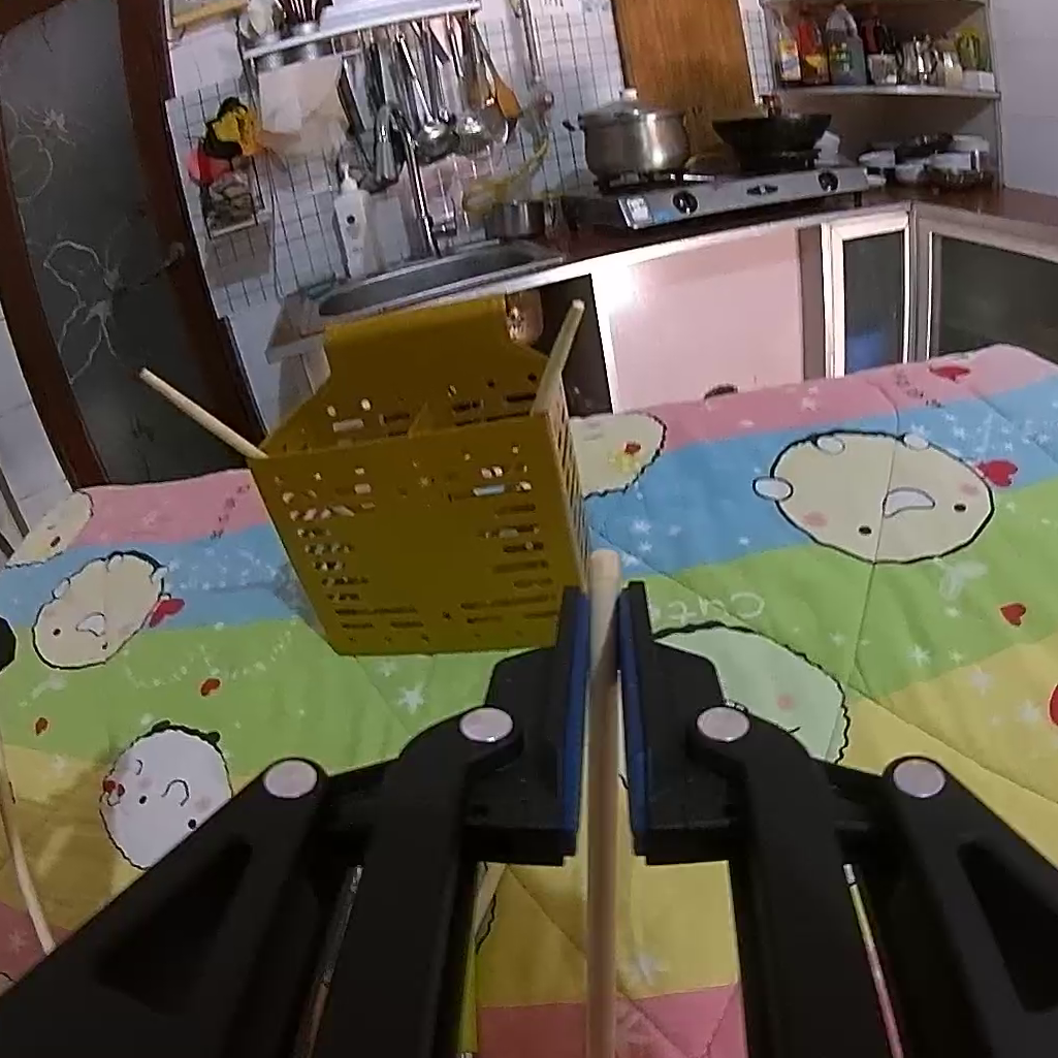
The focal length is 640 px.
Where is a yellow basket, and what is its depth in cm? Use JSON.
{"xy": [421, 500], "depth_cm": 28.1}
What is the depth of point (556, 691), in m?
0.082
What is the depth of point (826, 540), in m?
0.349
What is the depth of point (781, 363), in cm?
152.5
